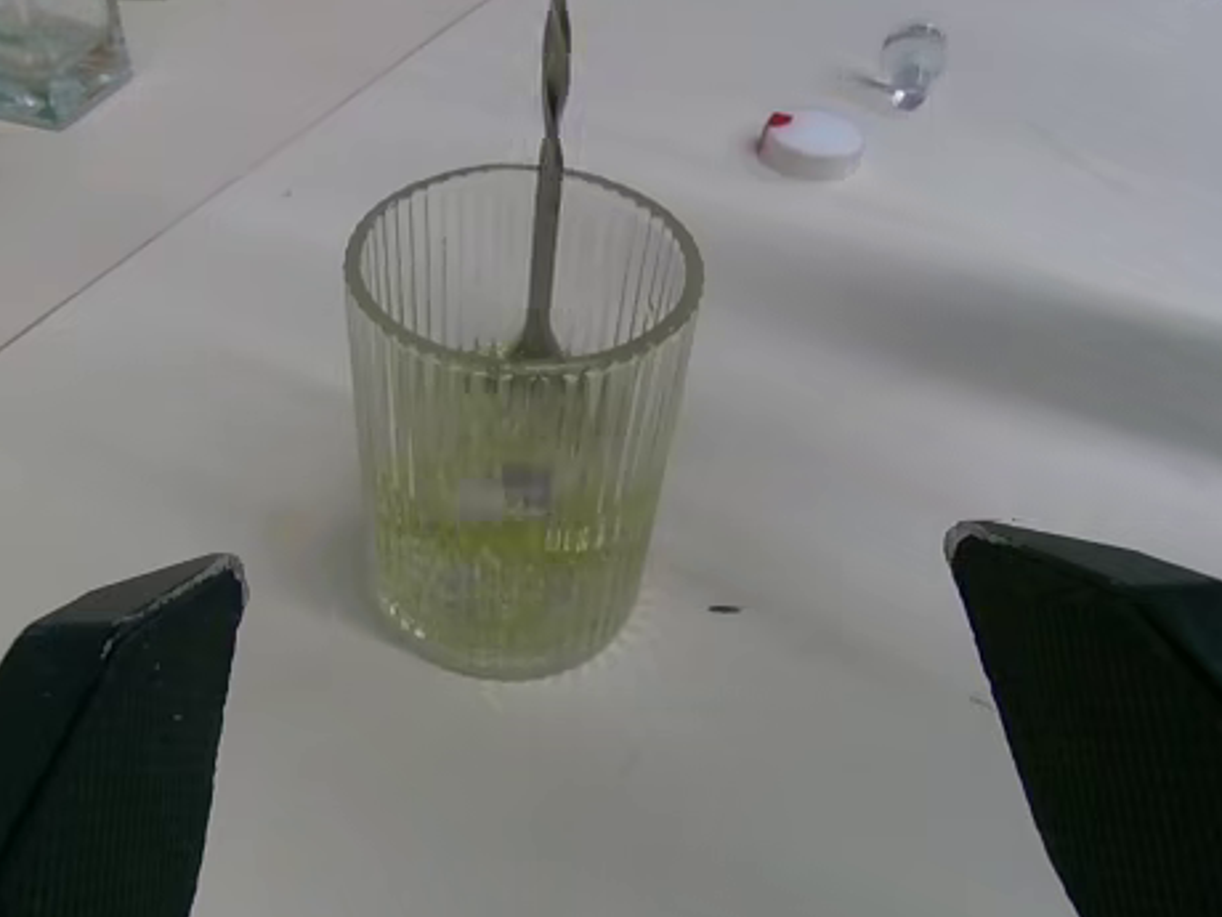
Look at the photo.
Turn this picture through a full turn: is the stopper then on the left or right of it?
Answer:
Right
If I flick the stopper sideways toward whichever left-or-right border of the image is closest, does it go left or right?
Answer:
Right
